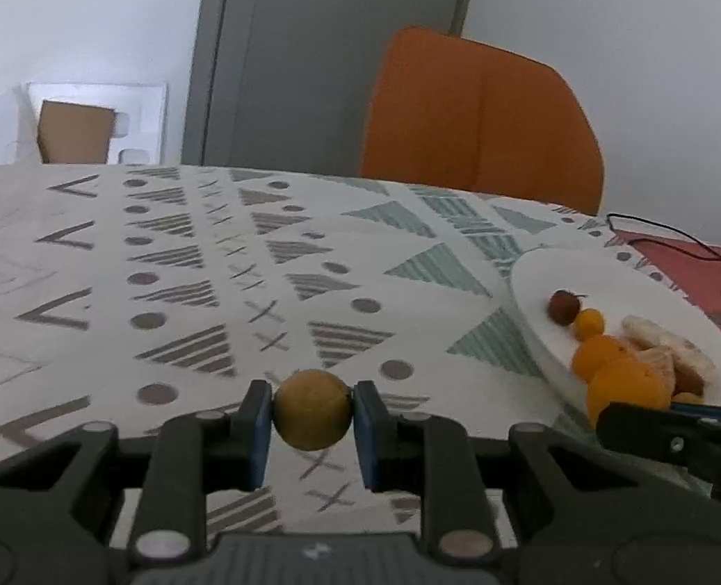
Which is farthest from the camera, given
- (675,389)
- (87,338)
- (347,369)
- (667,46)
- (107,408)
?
(667,46)

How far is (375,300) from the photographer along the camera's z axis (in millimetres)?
321

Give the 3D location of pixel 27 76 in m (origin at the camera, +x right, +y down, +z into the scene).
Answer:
(-1.010, -0.662, 1.245)

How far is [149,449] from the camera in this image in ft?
0.301

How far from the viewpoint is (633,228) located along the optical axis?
0.671m

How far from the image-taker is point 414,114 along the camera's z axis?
2.333ft

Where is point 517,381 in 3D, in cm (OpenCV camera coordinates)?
(9.3, 5.3, 29.3)

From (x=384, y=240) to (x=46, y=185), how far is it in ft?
0.916

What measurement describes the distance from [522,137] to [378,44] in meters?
0.958

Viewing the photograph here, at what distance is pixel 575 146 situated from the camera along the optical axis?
0.827 m

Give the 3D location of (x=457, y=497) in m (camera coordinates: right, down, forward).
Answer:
(0.015, 0.032, 0.075)

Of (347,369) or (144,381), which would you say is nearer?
(144,381)

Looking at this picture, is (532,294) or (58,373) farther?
(532,294)

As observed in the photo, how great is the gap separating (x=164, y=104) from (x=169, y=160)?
19.4cm

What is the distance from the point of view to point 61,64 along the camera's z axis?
1273 mm

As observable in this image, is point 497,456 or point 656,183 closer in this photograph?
point 497,456

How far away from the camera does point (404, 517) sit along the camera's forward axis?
20.2 centimetres

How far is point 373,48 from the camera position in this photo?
158.2 centimetres

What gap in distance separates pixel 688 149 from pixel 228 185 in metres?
0.962

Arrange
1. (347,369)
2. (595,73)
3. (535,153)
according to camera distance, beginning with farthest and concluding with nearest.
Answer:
1. (595,73)
2. (535,153)
3. (347,369)

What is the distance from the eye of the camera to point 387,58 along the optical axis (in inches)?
27.11

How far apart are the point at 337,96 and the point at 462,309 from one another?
57.45 inches
